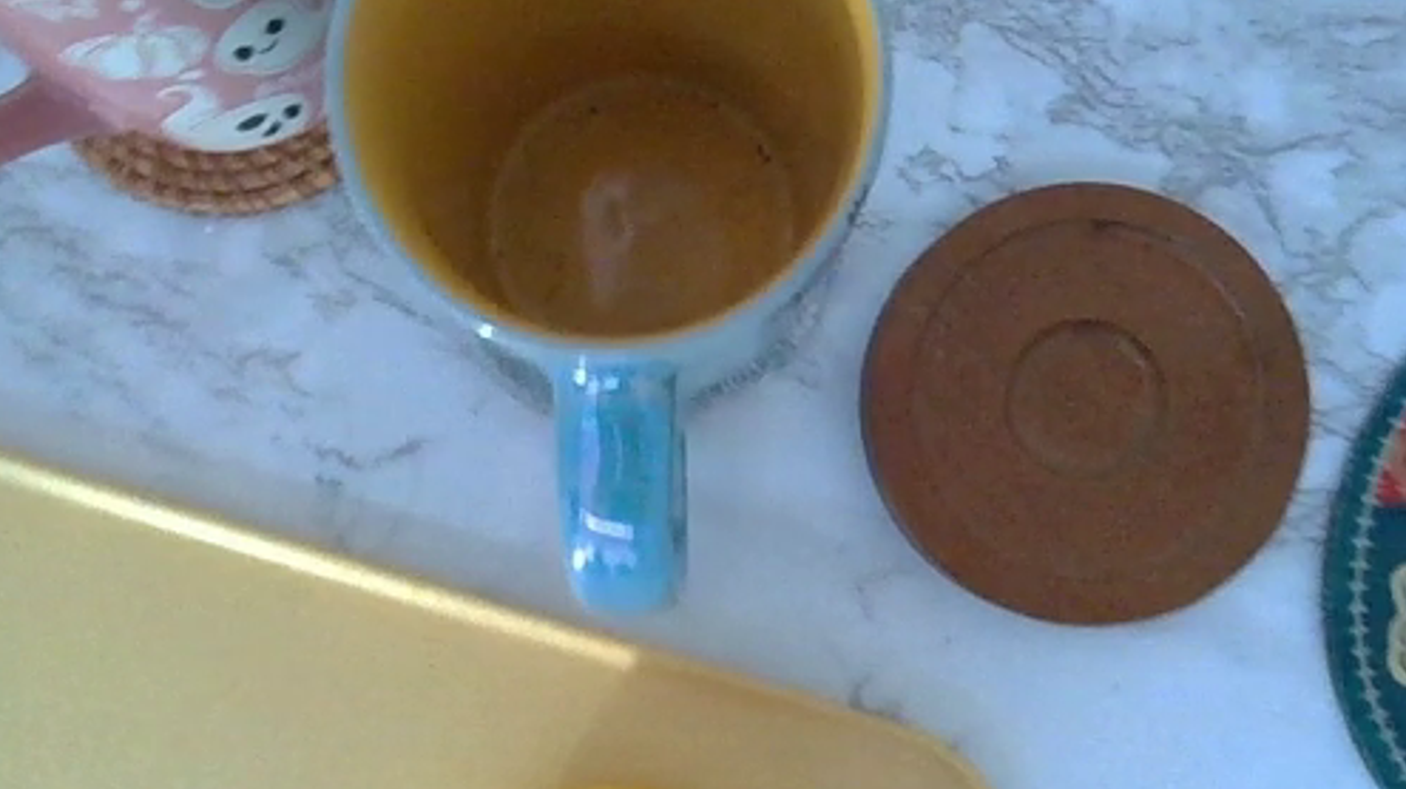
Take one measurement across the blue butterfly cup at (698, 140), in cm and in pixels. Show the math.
Physical size ≈ 7.7 cm
Edges: (424, 297), (878, 39)
Apparent size = √((878 − 424)² + (297 − 39)²) = 522 px
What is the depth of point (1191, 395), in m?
0.275
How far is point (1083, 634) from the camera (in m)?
0.282
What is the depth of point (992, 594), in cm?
27.5
